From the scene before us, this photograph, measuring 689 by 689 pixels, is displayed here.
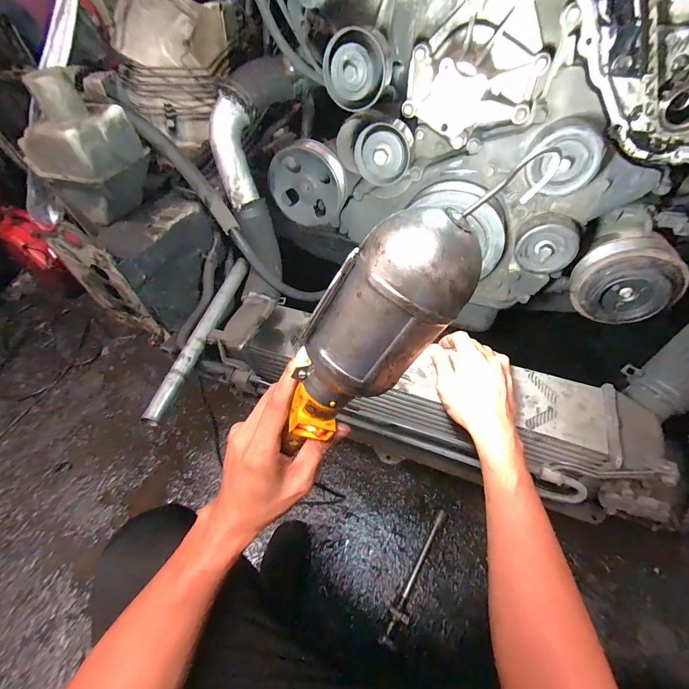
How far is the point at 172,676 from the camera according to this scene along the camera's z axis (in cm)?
28.1

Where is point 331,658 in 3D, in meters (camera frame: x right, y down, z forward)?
(-0.027, 0.638, 0.672)

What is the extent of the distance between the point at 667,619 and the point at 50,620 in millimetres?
1305

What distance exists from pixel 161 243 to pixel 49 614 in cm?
83.6

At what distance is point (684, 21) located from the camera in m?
0.31

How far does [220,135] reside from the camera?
563 mm

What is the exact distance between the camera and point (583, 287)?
1.475 ft

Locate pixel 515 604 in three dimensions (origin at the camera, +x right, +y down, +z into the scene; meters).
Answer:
(0.157, 0.238, 0.303)

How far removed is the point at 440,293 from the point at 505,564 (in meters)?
0.29

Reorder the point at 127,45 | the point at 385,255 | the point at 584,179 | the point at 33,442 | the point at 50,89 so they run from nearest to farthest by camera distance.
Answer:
the point at 385,255
the point at 584,179
the point at 50,89
the point at 127,45
the point at 33,442

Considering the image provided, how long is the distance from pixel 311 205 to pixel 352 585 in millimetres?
797

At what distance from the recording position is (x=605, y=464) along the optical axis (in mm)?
374

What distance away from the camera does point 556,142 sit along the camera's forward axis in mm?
362

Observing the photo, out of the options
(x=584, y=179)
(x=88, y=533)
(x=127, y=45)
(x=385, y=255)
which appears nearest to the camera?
(x=385, y=255)

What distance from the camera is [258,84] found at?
56.1 cm

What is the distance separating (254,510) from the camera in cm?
28.1

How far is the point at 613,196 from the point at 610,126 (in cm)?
7.7

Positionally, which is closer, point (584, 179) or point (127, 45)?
point (584, 179)

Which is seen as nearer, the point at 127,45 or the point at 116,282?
the point at 116,282

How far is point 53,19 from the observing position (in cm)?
53.7

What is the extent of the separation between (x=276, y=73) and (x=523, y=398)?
650 millimetres

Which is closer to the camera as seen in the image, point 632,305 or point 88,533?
point 632,305

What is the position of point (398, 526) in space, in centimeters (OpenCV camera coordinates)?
(13.2, 44.4, 80.6)
